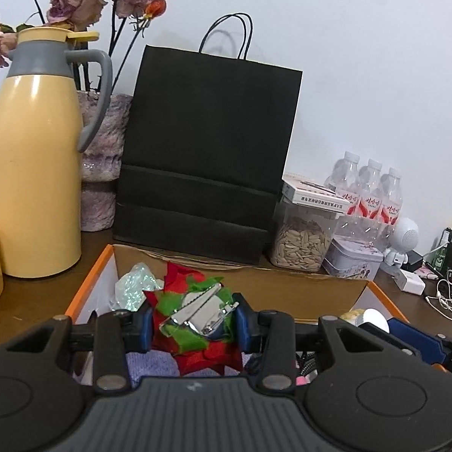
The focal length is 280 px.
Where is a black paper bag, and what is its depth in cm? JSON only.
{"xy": [205, 157], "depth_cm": 42.0}
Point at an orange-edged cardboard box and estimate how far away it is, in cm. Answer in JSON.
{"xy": [274, 285], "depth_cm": 31.2}
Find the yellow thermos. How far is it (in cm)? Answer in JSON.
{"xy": [33, 164], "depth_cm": 27.1}
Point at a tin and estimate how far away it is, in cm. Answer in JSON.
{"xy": [355, 259], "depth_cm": 44.1}
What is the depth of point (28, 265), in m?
0.305
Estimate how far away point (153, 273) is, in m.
0.305
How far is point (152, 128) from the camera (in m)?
0.409
